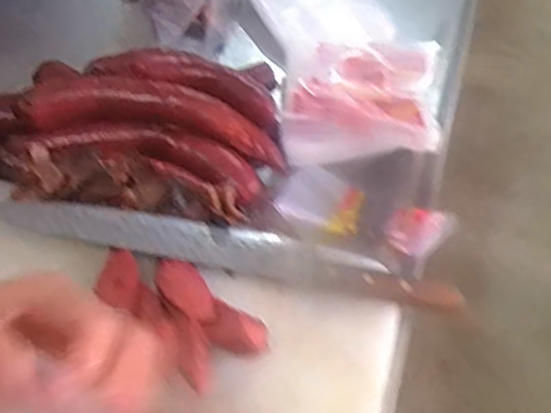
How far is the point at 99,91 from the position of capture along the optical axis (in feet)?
2.156

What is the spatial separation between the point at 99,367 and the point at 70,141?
0.418 meters

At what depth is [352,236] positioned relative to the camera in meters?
0.653

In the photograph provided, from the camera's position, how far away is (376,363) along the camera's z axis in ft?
1.786

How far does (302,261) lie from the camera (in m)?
0.597

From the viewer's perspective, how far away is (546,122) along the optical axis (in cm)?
198.1

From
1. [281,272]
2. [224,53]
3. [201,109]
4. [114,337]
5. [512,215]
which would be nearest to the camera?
[114,337]

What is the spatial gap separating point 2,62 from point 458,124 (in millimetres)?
1313

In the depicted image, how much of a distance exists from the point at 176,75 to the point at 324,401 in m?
0.354

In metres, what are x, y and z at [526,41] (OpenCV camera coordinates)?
(0.794, -0.522, 2.136)

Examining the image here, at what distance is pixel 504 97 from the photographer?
1977 millimetres

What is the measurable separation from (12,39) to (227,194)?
0.422 m

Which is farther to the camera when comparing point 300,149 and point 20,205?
point 300,149

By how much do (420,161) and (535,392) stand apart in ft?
3.138

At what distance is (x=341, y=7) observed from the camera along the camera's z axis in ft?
2.745

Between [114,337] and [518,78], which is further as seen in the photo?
[518,78]

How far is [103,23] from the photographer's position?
0.904 m

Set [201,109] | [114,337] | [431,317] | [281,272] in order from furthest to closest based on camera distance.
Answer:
[431,317] > [201,109] > [281,272] > [114,337]

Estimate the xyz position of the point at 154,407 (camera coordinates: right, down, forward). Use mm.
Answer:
(-85, 142, 487)

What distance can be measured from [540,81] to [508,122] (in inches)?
9.41

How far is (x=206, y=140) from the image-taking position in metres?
0.658

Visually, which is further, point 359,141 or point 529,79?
point 529,79

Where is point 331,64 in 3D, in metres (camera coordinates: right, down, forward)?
(0.062, -0.158, 0.757)
